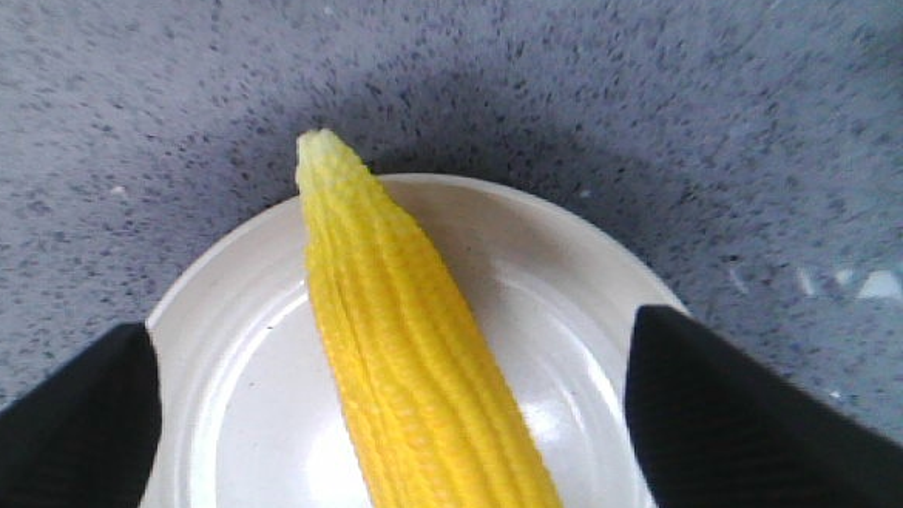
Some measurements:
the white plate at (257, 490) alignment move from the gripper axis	left 4.2cm and down 11.5cm
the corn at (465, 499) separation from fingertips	9.8cm
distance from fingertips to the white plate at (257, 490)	15.4cm
